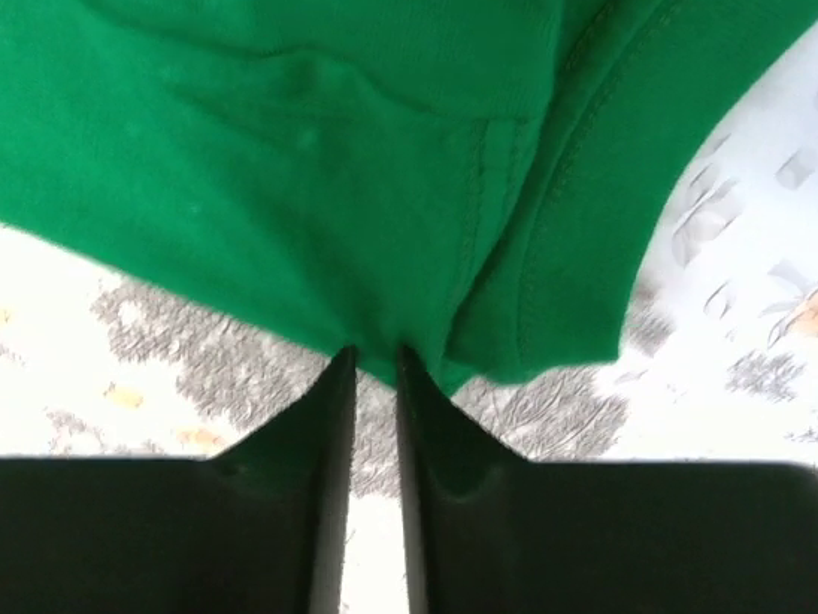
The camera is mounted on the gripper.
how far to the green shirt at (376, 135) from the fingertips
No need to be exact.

Approximately 6 cm.

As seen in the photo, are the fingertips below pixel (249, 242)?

Yes.

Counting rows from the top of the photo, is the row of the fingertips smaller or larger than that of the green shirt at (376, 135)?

Larger.

